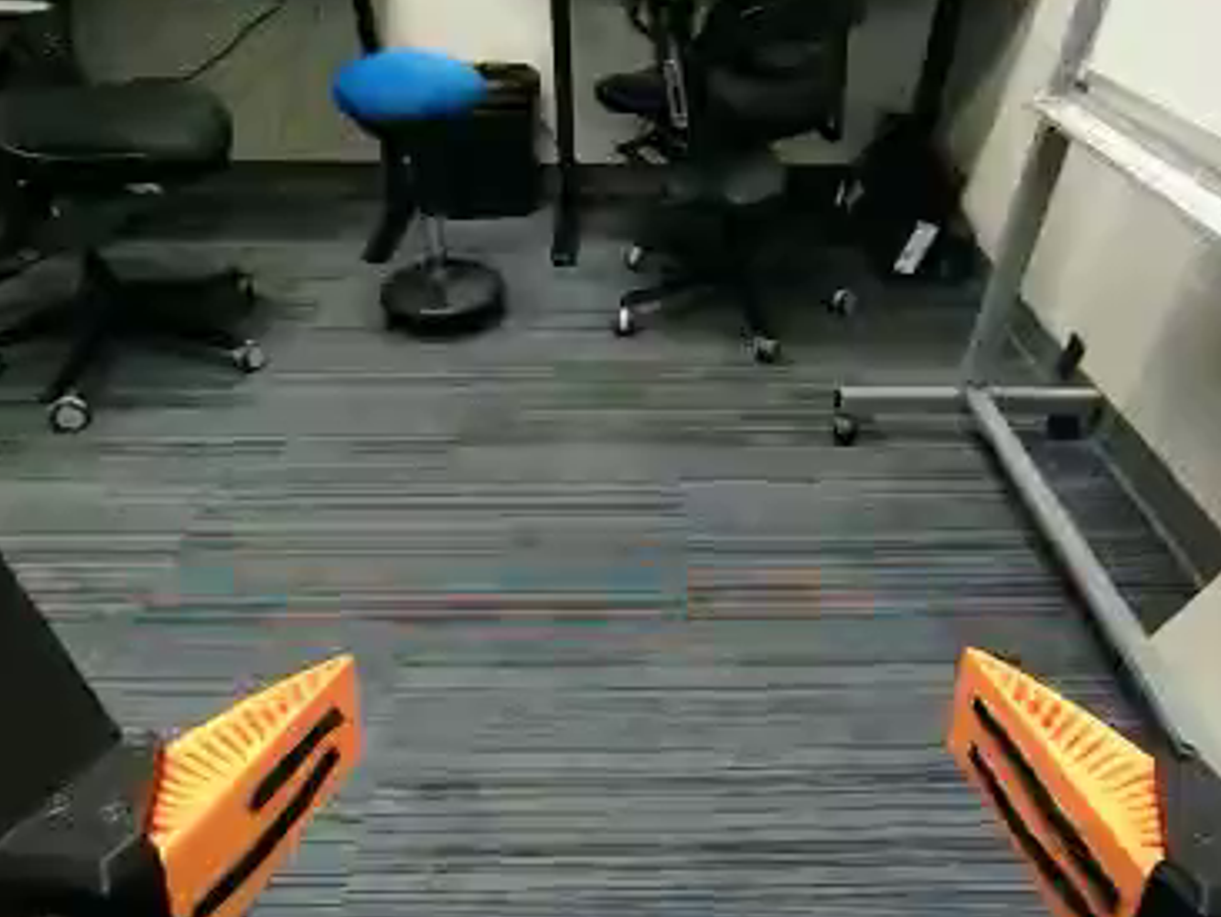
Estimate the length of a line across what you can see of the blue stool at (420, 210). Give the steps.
True size ≈ 61.3 cm
Opposite edges: (408, 52), (431, 335)
Apparent size = sqrt((431 - 408)^2 + (335 - 52)^2) = 284 px
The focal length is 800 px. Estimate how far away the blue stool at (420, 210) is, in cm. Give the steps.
Distance from the camera = focal length * true size / apparent size = 800 * 61.3 / 284 = 172.7 cm
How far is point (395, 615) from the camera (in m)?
1.30
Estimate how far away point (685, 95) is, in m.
1.62
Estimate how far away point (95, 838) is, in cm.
11.7
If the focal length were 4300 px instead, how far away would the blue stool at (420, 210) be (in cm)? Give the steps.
Distance from the camera = focal length * true size / apparent size = 4300 * 61.3 / 284 = 928.1 cm
